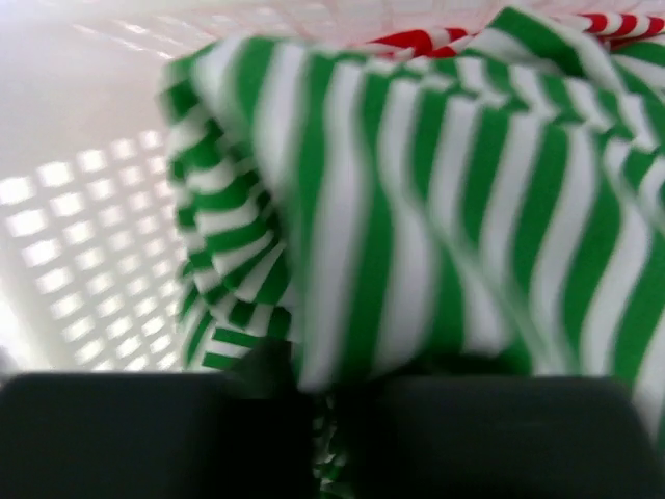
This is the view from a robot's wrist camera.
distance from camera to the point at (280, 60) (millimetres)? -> 79 millimetres.
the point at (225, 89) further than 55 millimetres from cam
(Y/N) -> Y.
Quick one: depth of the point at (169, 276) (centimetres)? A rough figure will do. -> 19 centimetres.
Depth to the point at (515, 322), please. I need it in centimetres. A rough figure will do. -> 8 centimetres.
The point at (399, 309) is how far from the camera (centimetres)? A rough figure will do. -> 7 centimetres.
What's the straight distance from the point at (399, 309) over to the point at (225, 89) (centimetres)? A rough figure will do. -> 5 centimetres.
